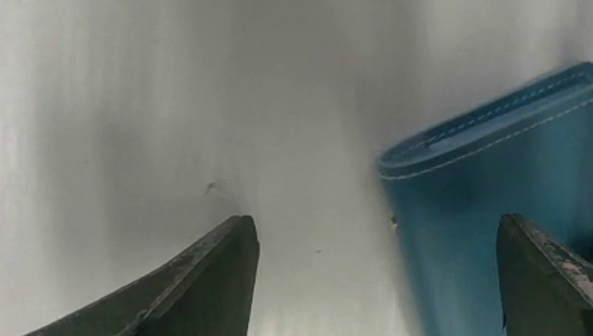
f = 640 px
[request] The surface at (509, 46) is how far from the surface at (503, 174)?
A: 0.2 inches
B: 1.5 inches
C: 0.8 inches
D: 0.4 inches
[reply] B
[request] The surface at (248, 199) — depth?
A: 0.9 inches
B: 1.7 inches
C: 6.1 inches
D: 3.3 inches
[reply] C
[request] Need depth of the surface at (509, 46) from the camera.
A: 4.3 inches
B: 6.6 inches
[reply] B
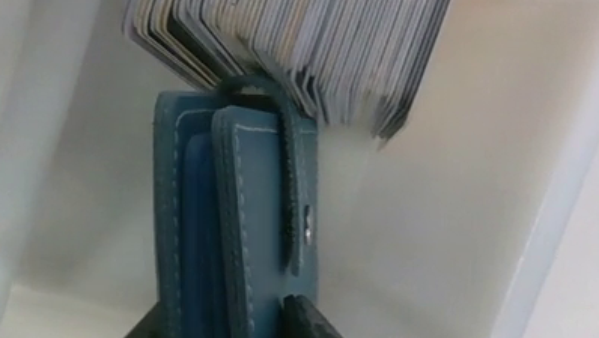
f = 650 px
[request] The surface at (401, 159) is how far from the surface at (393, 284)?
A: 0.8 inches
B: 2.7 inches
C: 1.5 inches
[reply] C
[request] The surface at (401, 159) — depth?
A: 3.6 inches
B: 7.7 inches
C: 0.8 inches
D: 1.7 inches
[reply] B
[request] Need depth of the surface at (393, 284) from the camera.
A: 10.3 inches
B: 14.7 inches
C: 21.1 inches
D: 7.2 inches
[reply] D
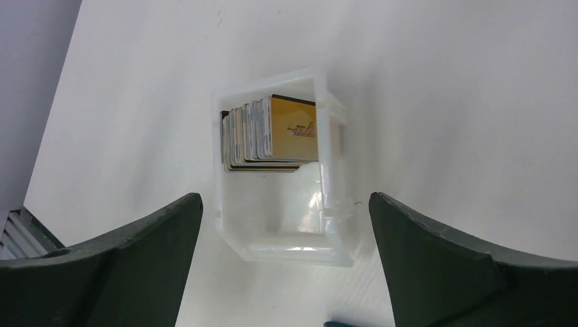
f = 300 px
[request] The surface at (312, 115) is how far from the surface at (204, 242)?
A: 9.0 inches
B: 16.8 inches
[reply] A
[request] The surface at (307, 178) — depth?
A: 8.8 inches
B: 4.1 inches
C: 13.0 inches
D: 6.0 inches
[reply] C
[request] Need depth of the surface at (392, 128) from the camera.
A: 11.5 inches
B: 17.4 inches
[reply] A
